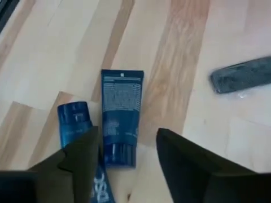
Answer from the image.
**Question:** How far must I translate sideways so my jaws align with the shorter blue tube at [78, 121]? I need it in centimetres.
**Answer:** left: 4 centimetres

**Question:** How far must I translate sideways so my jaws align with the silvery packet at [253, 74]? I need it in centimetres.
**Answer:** right: 14 centimetres

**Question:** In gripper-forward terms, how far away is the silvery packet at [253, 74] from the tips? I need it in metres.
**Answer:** 0.10 metres

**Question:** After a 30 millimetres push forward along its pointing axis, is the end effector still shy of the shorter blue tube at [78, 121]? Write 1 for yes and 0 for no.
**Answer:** 1

